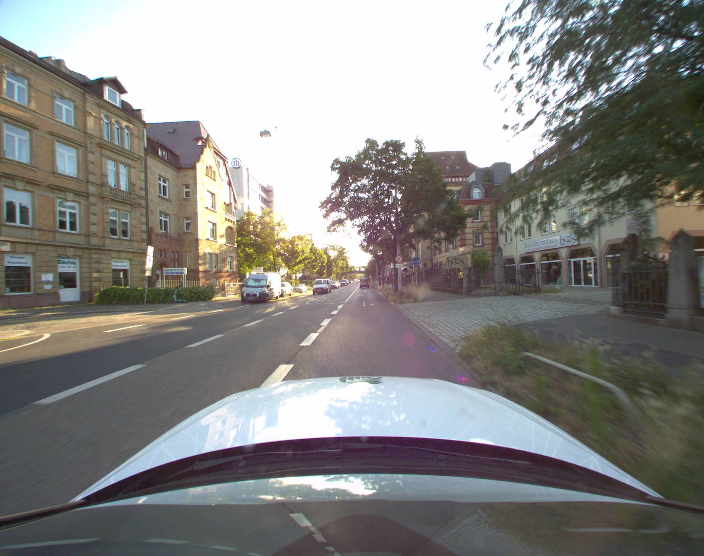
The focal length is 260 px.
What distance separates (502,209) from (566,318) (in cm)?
436

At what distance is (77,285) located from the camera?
62.2ft

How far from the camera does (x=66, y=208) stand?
18.5m

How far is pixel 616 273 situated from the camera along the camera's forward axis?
717 cm

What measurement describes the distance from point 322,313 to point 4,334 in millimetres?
11376

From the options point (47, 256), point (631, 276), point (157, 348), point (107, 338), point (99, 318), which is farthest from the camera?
point (47, 256)

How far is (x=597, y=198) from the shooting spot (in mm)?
6944

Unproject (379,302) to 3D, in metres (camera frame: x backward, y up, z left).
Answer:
(-16.82, -1.66, -1.40)

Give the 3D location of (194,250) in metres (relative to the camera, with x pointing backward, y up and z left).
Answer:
(-27.71, 2.65, 17.15)

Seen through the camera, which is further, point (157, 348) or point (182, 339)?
point (182, 339)

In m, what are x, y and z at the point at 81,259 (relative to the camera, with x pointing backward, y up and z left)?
(-19.01, 1.24, 19.88)

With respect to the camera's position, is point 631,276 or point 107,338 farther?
point 107,338

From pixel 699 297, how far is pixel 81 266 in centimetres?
3014

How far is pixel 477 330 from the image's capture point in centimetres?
527

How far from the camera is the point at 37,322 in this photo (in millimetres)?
12078

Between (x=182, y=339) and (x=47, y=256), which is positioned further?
(x=47, y=256)

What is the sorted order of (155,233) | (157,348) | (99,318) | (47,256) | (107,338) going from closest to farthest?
(157,348)
(107,338)
(99,318)
(47,256)
(155,233)

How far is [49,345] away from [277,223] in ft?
134

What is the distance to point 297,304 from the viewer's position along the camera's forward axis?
17.6 metres

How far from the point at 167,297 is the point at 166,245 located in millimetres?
8537

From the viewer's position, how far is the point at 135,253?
2245cm

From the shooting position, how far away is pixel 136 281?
22402 mm

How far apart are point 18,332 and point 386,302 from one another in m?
16.4
